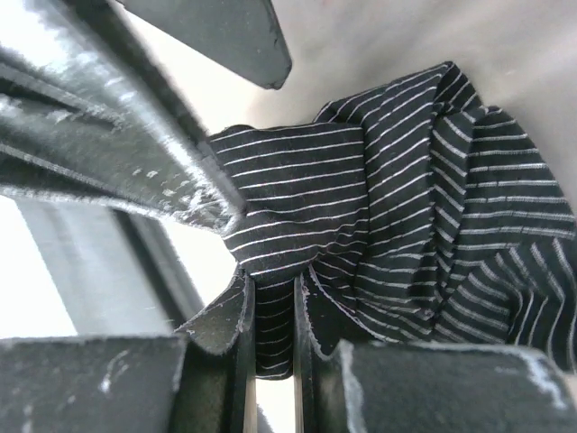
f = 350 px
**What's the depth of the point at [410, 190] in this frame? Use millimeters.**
approx. 120 mm

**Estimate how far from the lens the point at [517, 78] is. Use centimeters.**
approx. 11.6 cm

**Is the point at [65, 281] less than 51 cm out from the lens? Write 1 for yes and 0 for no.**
1

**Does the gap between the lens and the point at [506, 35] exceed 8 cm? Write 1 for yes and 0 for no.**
1

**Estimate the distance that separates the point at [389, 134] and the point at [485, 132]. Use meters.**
approx. 0.032 m

